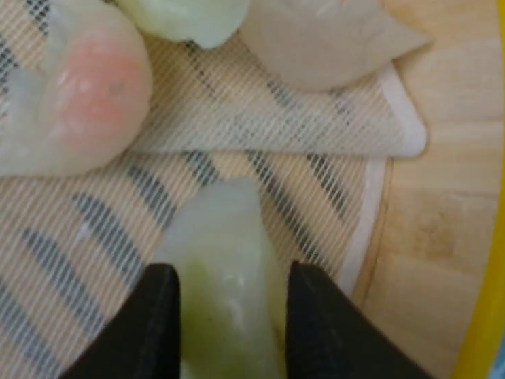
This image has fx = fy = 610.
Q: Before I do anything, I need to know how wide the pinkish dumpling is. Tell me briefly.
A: Just about 3 cm.
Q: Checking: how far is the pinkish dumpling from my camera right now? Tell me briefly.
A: 13 cm or so.
